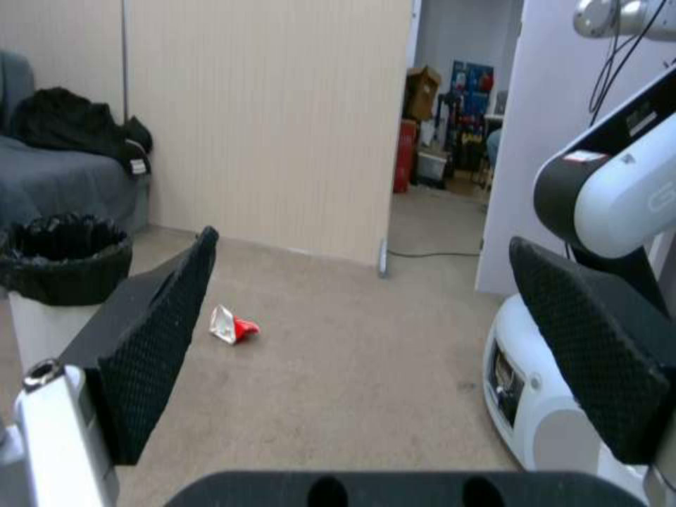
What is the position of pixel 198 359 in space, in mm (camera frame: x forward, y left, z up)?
(931, 382, -211)

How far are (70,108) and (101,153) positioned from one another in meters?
0.299

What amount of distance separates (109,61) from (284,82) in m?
0.827

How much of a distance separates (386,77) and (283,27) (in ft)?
1.627

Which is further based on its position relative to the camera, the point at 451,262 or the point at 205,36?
the point at 451,262

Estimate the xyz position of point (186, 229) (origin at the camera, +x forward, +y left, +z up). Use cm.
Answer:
(175.7, 77.8, 10.0)

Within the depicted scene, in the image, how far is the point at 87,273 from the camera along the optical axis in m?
0.686

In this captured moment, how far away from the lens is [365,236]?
1.729 metres

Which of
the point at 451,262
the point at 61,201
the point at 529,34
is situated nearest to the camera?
the point at 61,201

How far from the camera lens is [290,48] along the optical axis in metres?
1.564

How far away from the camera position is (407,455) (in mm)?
756

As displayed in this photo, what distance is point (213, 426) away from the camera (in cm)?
74.7

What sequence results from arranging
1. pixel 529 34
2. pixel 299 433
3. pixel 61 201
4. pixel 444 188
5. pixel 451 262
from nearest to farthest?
pixel 299 433
pixel 61 201
pixel 529 34
pixel 451 262
pixel 444 188

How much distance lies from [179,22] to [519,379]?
170.3 centimetres

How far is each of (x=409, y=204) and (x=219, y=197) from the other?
6.551 ft

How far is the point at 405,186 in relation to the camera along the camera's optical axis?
3.884 m

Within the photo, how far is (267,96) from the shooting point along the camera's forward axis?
1610 millimetres

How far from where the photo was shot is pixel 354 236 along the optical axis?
1.731 metres

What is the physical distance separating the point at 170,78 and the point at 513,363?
5.438 feet

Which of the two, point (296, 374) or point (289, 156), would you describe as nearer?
point (296, 374)

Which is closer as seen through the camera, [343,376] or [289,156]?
[343,376]

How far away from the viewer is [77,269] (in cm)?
67.1

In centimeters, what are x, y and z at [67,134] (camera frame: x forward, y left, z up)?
(141.7, 112.9, 37.6)
